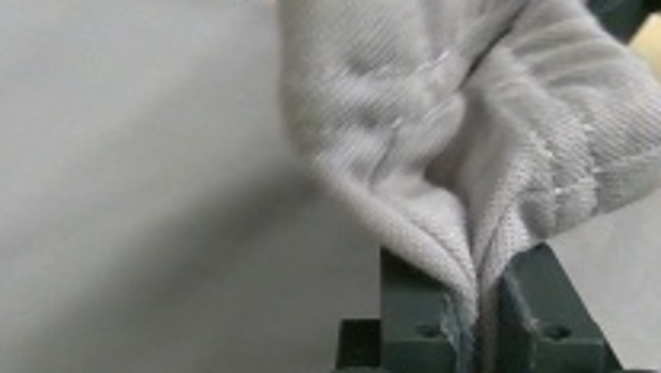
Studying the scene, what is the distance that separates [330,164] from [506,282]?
2.8 centimetres

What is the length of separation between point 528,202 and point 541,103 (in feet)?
0.052

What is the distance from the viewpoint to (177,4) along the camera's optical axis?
268 millimetres

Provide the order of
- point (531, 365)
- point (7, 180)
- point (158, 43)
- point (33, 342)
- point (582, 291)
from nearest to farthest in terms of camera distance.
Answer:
point (531, 365)
point (33, 342)
point (7, 180)
point (582, 291)
point (158, 43)

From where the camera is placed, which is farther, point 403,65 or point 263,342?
point 263,342

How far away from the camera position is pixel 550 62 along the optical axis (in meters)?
0.112

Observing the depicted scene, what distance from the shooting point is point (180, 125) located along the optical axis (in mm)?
231

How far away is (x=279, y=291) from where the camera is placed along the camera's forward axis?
20.2 centimetres

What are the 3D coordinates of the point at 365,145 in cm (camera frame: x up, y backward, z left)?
(0.6, -9.9, -0.5)

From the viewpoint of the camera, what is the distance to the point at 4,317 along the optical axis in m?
0.178

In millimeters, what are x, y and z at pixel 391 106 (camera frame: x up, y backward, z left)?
(11, -100, -9)

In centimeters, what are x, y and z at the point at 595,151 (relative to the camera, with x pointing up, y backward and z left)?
(0.5, -9.7, -3.8)

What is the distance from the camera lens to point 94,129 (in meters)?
0.222

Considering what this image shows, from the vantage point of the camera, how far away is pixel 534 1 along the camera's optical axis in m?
0.127

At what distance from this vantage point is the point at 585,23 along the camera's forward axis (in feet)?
0.377

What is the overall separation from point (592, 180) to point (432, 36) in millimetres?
32

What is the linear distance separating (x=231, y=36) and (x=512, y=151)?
7.29 inches

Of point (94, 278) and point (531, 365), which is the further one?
point (94, 278)

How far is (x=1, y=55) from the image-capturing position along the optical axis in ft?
0.760

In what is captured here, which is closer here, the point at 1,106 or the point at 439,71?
the point at 439,71

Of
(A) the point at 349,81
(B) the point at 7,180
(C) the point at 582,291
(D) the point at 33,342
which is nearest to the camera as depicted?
(A) the point at 349,81

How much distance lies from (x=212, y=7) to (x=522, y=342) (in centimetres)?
22.2

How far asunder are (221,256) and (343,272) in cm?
3.6
